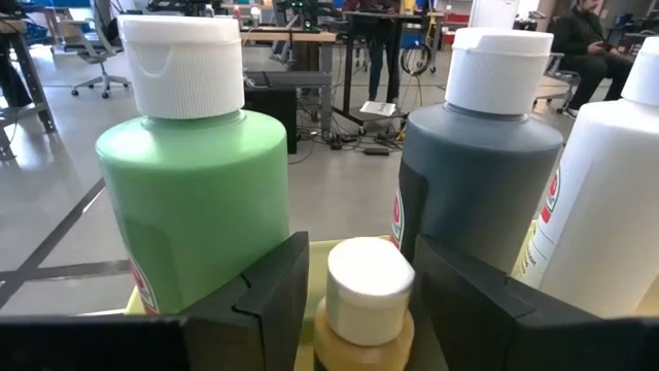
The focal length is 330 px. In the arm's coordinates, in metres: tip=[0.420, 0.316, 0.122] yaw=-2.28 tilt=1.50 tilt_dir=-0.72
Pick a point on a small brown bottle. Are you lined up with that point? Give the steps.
Small brown bottle: at (362, 303)
Where the gripper would land, going straight down: (363, 246)
Gap right in the picture ~ -0.002 m
Gap up in the picture ~ -0.025 m
Picture right, in the arm's axes = (cos(yaw), sin(yaw)) = (cos(-2.28), sin(-2.28)) = (-0.651, -0.759)
Picture up, in the arm's axes = (-sin(yaw), cos(yaw)) = (0.759, -0.651)
Move = gap right * picture right + gap up * picture up = -0.002 * (-0.651, -0.759) + (-0.025) * (0.759, -0.651) = (-0.018, 0.018) m
Goal = tip + move = (0.420, 0.316) + (-0.018, 0.018) = (0.402, 0.334) m
Distance to move = sqrt((-0.018)**2 + 0.018**2) = 0.025 m
Lined up (within 0.02 m)? 0.025 >= 0.02, so no
